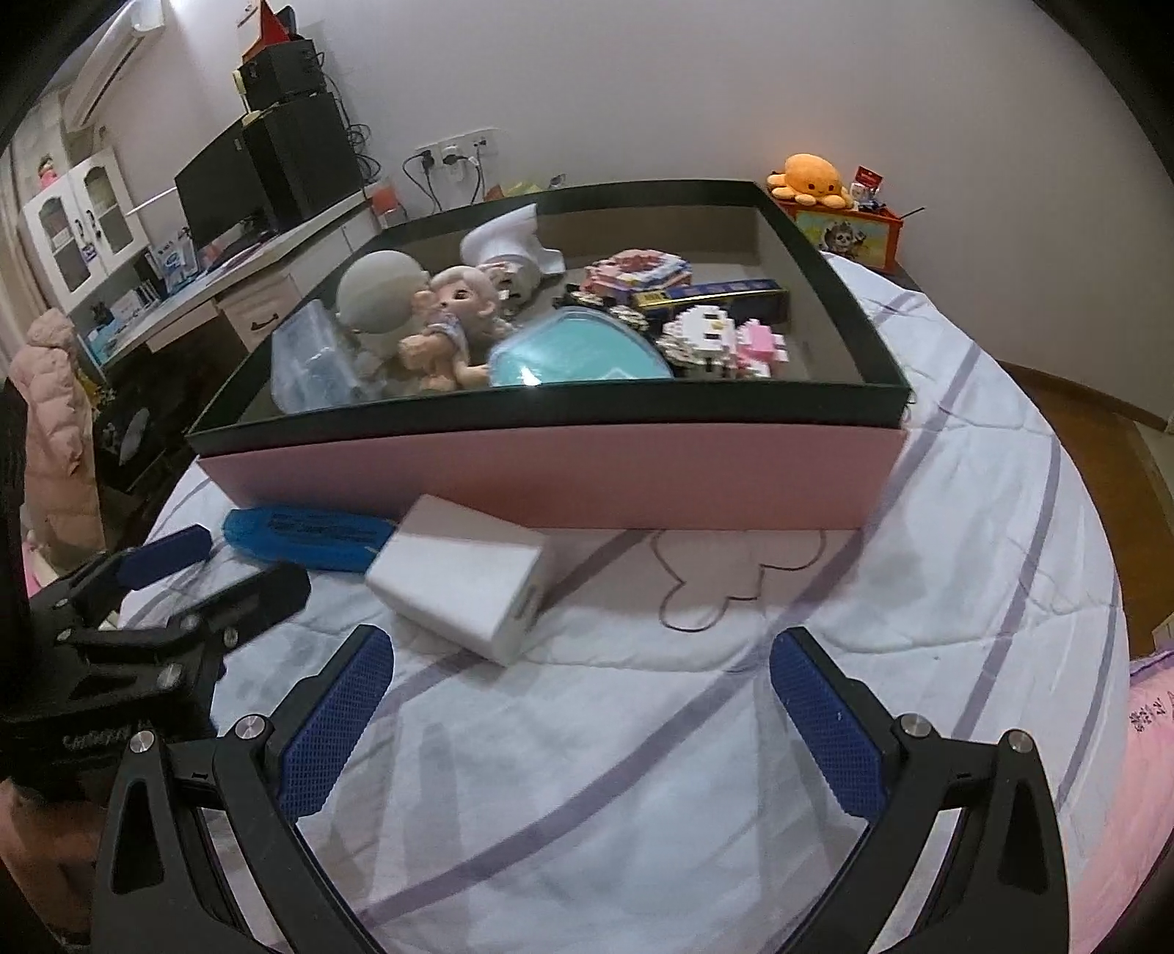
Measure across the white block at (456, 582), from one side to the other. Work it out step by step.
True size ≈ 3.9 cm
Edges: (433, 632), (489, 515)
Size in pixels = √((489 - 433)² + (632 - 515)²) = 130 px
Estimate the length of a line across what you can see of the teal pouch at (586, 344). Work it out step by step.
True size ≈ 5.6 cm
Edges: (493, 349), (647, 341)
Size in pixels = √((647 - 493)² + (349 - 341)²) = 154 px
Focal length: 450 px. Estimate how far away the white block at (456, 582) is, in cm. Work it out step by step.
Distance = focal length × true size / size in pixels = 450 × 3.9 / 130 = 13.5 cm
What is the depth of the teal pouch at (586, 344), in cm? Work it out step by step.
Distance = focal length × true size / size in pixels = 450 × 5.6 / 154 = 16.4 cm
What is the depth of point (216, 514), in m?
0.192
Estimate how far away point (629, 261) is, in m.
0.220
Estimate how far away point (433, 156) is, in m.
0.969
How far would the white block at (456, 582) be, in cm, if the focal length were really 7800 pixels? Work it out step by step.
Distance = focal length × true size / size in pixels = 7800 × 3.9 / 130 = 234.0 cm
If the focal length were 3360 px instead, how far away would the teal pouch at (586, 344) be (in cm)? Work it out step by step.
Distance = focal length × true size / size in pixels = 3360 × 5.6 / 154 = 122.2 cm
